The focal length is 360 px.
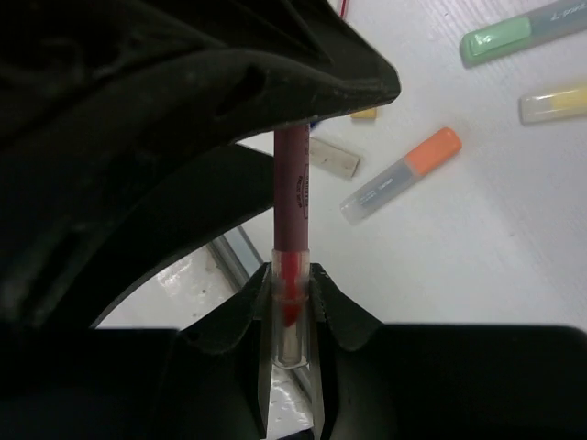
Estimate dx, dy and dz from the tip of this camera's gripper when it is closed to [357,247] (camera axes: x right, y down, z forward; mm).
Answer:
(66, 8, 206)

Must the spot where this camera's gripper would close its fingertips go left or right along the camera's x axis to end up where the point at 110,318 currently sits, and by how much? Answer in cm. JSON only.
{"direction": "left", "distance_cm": 24.9}

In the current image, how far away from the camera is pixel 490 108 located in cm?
29.5

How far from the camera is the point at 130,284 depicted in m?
0.097

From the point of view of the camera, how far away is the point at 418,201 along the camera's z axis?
1.074ft

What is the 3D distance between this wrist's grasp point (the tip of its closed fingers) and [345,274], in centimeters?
22.5

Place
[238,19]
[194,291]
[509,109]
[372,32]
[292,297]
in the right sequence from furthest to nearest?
[194,291] → [372,32] → [509,109] → [292,297] → [238,19]

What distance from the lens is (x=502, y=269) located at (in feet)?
1.032

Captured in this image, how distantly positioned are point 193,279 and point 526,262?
13.58 inches

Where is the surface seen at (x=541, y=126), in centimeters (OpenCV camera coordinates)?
(20.1, -7.3, 28.5)

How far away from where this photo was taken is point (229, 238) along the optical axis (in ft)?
1.339

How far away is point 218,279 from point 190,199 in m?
0.317

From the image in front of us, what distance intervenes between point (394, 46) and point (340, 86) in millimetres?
270

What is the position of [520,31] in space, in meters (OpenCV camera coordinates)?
(0.171, -0.139, 0.265)

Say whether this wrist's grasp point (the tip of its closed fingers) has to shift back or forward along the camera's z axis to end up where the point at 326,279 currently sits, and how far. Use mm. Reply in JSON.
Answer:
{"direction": "back", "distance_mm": 30}

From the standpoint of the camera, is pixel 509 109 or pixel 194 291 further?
pixel 194 291

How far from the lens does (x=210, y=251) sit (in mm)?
418

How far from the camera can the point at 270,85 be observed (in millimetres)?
64

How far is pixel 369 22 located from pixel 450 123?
4.45 inches

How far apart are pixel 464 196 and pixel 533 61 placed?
0.379ft

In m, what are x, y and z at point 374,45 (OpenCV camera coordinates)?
(0.074, -0.152, 0.315)

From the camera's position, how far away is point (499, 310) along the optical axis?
32.1 centimetres

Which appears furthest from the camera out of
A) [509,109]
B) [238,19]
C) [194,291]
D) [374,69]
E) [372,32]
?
[194,291]

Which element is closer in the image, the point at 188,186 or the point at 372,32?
the point at 188,186

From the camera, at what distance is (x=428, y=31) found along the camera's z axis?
299 millimetres

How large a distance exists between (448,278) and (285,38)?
0.307m

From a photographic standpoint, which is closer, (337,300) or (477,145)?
(337,300)
